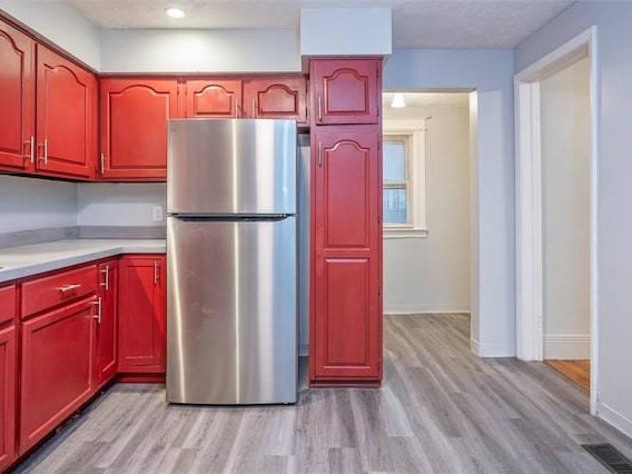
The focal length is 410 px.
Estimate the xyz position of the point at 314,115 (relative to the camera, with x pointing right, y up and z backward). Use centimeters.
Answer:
(-1, 76, -254)

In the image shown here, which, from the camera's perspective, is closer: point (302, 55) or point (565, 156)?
point (302, 55)

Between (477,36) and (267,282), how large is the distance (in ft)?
7.32

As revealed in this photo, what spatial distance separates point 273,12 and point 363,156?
1.04 metres

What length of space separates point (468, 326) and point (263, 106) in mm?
2856

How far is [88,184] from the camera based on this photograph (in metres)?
2.97

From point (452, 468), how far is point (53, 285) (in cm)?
191

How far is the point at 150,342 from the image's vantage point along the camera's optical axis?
8.20 feet

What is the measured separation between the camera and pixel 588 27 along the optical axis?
90.2 inches

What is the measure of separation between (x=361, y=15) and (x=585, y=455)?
257 centimetres

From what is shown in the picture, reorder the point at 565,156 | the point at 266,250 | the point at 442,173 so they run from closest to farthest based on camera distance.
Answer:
the point at 266,250 → the point at 565,156 → the point at 442,173

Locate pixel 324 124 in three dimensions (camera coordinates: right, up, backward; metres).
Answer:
(0.05, 0.70, -2.54)

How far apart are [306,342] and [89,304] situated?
1643mm

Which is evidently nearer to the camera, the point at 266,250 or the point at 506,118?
the point at 266,250

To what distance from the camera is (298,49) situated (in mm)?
2744

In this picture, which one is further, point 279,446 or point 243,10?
point 243,10

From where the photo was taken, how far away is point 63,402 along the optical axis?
193 centimetres

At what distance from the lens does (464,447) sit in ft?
6.22

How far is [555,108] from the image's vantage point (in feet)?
10.2

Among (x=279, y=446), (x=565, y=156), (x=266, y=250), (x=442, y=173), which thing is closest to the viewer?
(x=279, y=446)

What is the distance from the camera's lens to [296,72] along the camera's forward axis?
9.03 feet

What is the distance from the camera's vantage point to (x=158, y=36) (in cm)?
273

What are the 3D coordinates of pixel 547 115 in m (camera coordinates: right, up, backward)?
(1.73, 0.91, -3.09)
